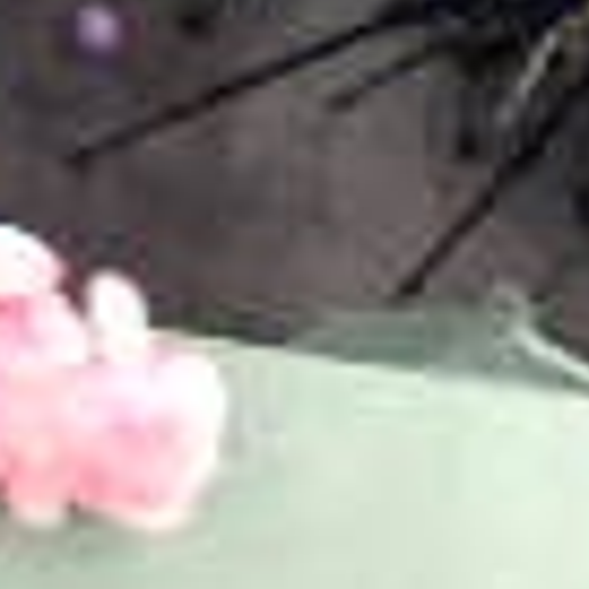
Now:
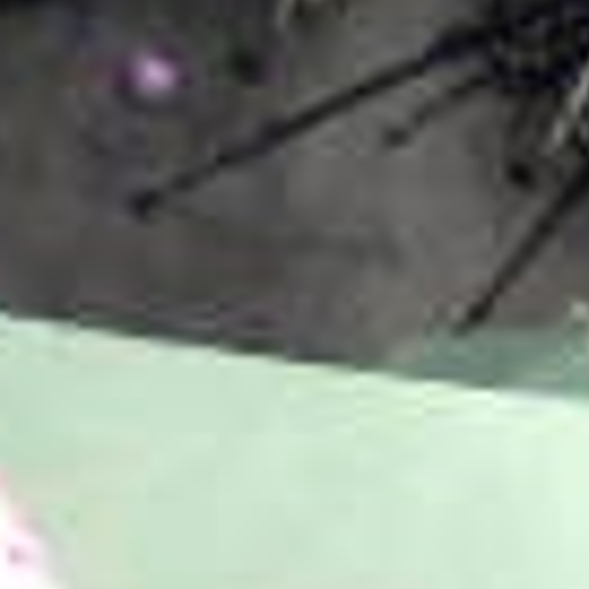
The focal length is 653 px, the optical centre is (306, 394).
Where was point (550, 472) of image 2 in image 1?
[456, 461]
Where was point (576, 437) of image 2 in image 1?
[487, 426]
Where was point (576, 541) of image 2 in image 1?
[480, 531]
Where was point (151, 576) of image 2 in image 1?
[28, 558]
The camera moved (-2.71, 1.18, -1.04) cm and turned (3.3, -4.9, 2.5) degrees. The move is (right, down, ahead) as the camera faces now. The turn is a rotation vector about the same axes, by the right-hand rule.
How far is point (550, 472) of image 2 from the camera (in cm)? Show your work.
Same point in image 1: (456, 461)
Lens distortion: too large to triangulate
Depth ≈ 43.9 cm
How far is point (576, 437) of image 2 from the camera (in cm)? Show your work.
Same point in image 1: (487, 426)
Lens distortion: too large to triangulate
Depth ≈ 46.2 cm
